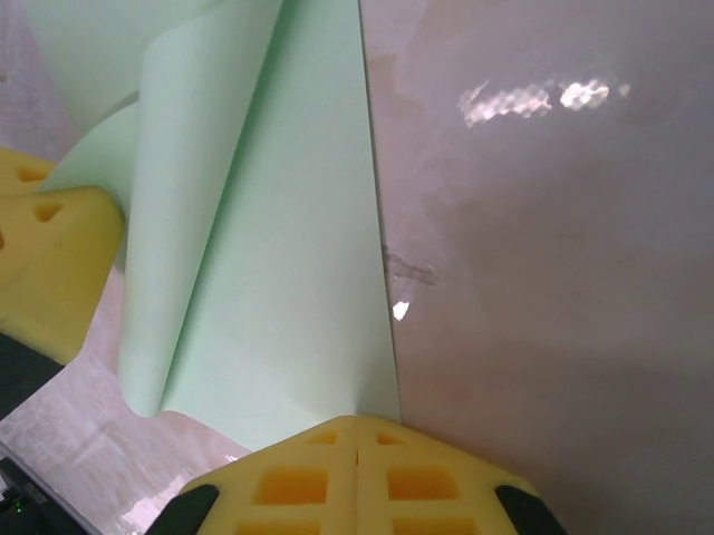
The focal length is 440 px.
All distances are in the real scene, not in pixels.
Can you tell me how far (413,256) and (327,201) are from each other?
0.060ft

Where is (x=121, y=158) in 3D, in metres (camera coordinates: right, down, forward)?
(-0.051, -0.024, 0.093)

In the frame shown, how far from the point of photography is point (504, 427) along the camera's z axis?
73 millimetres

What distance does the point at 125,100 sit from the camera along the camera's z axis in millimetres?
99

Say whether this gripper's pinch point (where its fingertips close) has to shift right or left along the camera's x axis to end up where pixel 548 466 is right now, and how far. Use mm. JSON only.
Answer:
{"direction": "right", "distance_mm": 31}

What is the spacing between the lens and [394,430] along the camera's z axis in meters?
0.082

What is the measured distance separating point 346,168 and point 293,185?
0.040ft

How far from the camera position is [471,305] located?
6.9cm

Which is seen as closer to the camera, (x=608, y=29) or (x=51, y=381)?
(x=608, y=29)

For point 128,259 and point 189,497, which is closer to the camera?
point 189,497

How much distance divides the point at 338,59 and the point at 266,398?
0.271ft

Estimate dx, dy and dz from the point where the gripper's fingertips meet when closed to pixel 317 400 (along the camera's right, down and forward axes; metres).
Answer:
(-0.010, -0.006, 0.008)

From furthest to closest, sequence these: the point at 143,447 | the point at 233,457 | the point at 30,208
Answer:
1. the point at 143,447
2. the point at 233,457
3. the point at 30,208

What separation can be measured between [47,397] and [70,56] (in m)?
0.220

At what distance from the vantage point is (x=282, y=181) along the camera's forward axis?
0.264 ft

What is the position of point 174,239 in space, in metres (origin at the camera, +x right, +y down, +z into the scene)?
(-0.036, -0.007, 0.086)

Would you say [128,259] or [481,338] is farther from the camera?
[128,259]

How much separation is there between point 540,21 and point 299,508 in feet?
0.222

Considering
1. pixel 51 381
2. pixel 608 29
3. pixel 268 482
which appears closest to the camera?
pixel 608 29

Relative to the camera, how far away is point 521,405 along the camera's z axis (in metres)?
0.070

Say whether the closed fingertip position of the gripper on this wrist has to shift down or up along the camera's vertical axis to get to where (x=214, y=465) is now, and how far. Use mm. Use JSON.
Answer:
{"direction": "down", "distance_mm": 30}

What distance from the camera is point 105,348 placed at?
168mm

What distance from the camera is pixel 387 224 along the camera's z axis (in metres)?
0.073

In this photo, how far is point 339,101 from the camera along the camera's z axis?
69mm

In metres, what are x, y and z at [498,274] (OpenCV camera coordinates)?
(0.021, 0.000, 0.065)

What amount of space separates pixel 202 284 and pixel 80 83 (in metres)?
0.060

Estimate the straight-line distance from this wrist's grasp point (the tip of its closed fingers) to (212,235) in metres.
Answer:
0.054
